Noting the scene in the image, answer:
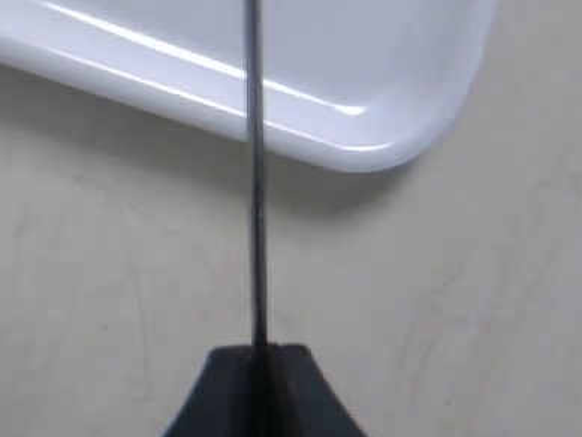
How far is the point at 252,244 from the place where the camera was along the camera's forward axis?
7.47 inches

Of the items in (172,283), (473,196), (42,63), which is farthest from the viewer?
(473,196)

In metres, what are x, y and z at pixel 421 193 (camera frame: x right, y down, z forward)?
(0.036, -0.007, 0.205)

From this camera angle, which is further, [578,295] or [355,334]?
[578,295]

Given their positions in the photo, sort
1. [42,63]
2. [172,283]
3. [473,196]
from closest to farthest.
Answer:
[42,63]
[172,283]
[473,196]

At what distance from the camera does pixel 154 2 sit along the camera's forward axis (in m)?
0.177

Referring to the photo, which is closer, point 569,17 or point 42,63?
point 42,63

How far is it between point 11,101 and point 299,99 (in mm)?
70

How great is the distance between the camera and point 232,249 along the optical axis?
0.625 ft

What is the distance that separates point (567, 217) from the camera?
220 millimetres

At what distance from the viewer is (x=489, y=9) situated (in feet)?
0.653

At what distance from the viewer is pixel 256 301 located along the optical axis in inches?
7.72

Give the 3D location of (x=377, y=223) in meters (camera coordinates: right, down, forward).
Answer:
(0.024, 0.001, 0.202)

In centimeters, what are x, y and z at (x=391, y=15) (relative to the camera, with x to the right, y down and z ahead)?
(2.6, -5.4, 19.6)

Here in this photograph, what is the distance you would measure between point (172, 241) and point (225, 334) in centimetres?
2.8

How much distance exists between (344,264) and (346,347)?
0.91 inches

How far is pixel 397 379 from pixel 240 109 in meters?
0.088

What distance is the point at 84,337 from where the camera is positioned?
18.1cm

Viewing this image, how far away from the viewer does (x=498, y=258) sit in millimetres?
215

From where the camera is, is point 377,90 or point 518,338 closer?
point 377,90

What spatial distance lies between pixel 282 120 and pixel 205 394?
9.8 cm

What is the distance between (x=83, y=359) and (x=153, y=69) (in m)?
0.074

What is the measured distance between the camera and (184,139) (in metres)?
0.184
